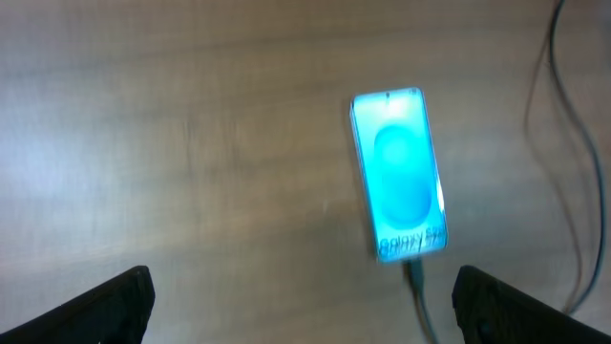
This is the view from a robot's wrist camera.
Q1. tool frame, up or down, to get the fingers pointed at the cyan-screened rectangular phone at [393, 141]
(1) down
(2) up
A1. (1) down

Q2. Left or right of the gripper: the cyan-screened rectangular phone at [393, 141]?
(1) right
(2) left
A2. (1) right

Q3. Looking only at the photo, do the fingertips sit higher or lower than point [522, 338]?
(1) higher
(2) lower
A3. (1) higher

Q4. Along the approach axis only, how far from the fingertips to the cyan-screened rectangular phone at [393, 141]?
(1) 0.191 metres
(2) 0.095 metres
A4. (1) 0.191 metres

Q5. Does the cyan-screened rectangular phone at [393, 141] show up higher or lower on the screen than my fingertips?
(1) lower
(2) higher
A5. (2) higher

